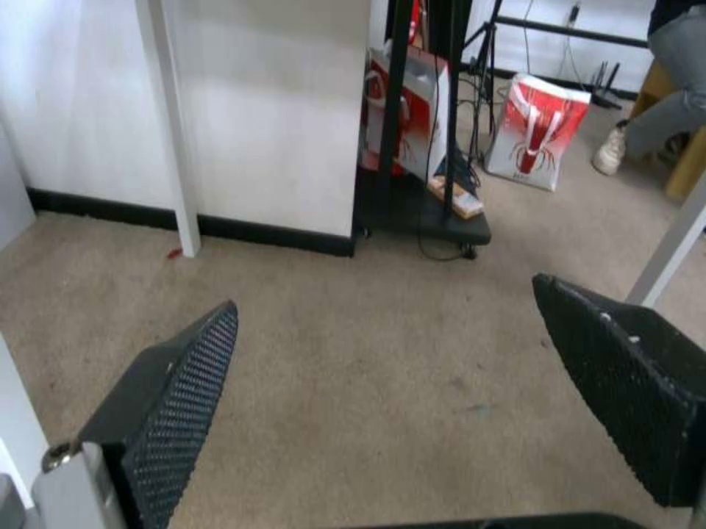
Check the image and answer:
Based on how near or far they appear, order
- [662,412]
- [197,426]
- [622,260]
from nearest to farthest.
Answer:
[662,412] < [197,426] < [622,260]

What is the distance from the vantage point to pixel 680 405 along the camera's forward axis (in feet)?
0.223

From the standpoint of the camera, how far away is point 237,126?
86.8cm

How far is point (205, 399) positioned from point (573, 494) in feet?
2.488

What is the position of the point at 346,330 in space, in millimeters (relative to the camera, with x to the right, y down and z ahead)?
(-23, 106, 842)

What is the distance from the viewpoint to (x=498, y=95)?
2.428 metres

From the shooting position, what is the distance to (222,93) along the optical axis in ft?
2.732

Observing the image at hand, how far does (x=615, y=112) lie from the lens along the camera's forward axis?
99.44 inches

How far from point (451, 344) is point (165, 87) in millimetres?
769

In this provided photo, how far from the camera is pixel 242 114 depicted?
855mm

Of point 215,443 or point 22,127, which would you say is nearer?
point 215,443

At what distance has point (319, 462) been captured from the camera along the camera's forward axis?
62.9 centimetres

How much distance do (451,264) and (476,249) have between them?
0.131m

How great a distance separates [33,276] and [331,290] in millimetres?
713

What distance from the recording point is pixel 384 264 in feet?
3.361

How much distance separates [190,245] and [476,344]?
75.3 centimetres

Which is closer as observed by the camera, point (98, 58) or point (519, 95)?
point (98, 58)

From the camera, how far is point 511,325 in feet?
3.041

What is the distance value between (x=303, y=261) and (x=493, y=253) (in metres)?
0.604

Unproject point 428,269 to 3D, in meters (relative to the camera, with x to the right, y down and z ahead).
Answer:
(0.212, -0.004, 1.040)

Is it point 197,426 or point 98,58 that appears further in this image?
point 98,58

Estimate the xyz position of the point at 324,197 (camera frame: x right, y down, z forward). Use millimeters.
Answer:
(-83, -148, 952)

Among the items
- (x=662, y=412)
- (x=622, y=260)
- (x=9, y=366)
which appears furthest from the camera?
(x=622, y=260)
